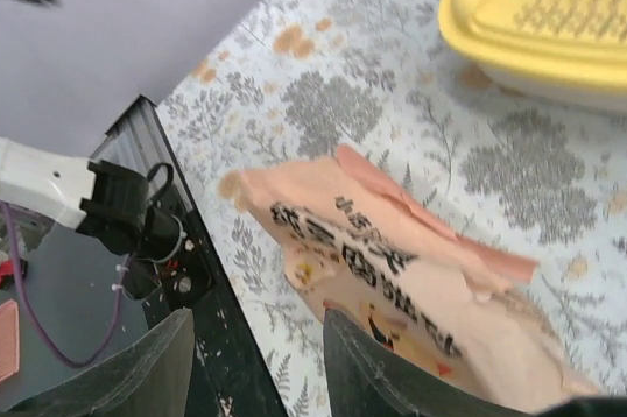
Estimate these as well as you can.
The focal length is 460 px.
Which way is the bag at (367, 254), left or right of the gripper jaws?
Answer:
Right, as far as I can tell.
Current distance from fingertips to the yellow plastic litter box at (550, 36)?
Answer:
Around 31.0 centimeters to the yellow plastic litter box.
